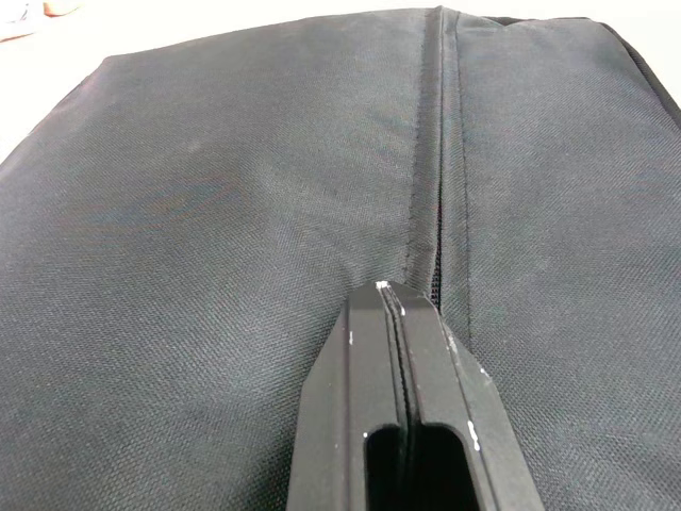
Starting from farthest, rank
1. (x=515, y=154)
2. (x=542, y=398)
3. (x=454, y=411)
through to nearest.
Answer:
(x=515, y=154) → (x=542, y=398) → (x=454, y=411)

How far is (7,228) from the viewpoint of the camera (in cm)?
11.8

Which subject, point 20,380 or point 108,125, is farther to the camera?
point 108,125

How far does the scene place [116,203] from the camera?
0.387ft

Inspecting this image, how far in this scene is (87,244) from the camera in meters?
0.108

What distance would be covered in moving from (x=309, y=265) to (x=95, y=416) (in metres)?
0.053

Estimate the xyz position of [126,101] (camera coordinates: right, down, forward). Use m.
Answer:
(-0.084, -0.060, 0.163)

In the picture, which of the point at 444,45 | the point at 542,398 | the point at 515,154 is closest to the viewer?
the point at 542,398

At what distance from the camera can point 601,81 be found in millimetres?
151

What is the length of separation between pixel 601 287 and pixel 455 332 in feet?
0.118

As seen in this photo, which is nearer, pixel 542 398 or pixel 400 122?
pixel 542 398

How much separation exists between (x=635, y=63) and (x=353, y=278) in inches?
5.63

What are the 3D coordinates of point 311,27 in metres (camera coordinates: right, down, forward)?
(-0.013, -0.102, 0.187)

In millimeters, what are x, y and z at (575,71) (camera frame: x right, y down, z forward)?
(89, -69, 158)

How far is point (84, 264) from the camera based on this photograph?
10.3 centimetres

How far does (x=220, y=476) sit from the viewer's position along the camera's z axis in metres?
0.071

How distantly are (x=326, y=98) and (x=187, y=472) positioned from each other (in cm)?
11.9

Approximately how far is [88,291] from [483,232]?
0.097m

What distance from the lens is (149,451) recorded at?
73mm

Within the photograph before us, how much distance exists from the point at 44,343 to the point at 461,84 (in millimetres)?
153

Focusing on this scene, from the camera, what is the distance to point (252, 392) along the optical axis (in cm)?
8.0

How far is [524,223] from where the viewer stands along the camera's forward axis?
0.355 ft
